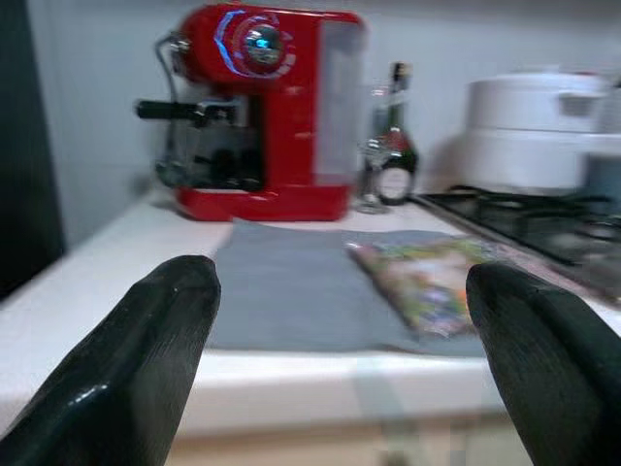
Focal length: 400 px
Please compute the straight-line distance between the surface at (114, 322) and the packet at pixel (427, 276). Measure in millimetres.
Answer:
Around 273 millimetres, point to point.
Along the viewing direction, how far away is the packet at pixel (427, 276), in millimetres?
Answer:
310 millimetres.
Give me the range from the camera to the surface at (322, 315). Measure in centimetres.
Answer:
29.8 centimetres, roughly.
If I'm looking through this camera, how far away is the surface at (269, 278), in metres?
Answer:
The depth is 0.362 metres.
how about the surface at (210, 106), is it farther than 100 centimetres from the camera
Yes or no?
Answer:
No.
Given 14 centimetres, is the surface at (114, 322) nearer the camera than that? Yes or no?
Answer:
Yes.
